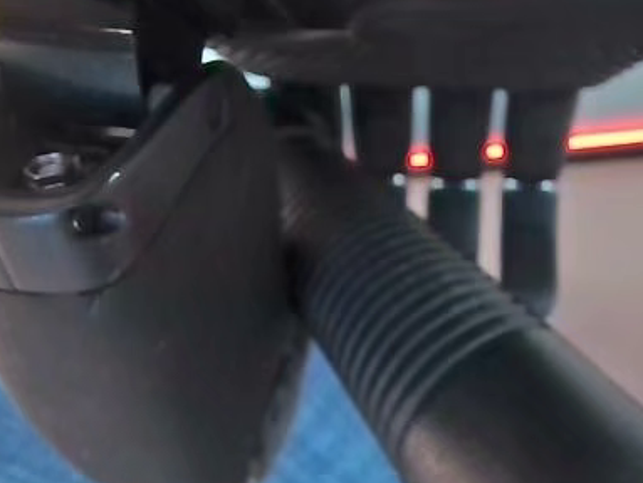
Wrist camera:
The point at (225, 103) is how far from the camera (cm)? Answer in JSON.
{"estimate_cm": 6.7}
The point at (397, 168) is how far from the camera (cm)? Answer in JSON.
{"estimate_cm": 11.9}
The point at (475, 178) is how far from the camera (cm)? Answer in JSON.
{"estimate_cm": 11.7}
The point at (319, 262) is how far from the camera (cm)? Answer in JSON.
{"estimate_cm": 8.1}
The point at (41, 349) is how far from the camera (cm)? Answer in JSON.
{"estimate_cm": 6.8}
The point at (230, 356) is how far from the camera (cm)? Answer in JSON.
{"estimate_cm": 7.5}
